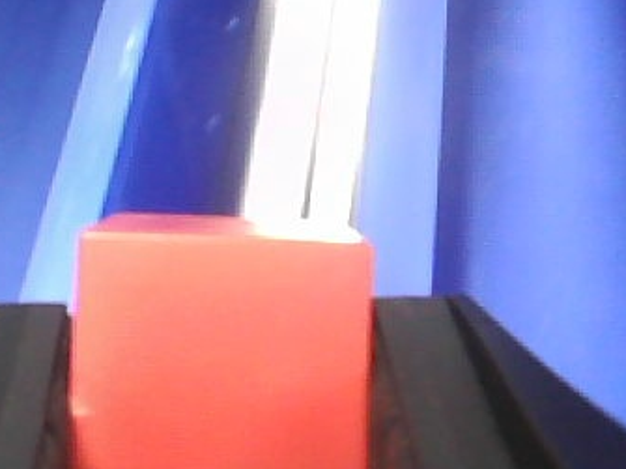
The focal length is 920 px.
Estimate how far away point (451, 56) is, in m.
0.443
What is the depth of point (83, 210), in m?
0.240
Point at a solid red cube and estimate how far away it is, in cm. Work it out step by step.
Location: (221, 355)
Edge pixels: (71, 372), (366, 380)
Apparent size = √((366 - 71)² + (380 - 372)²) = 295 px
Actual size ≈ 3.2 cm
Distance from the camera = focal length × actual size / apparent size = 920 × 3.2 / 295 = 10.0 cm
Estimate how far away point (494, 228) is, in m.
0.392
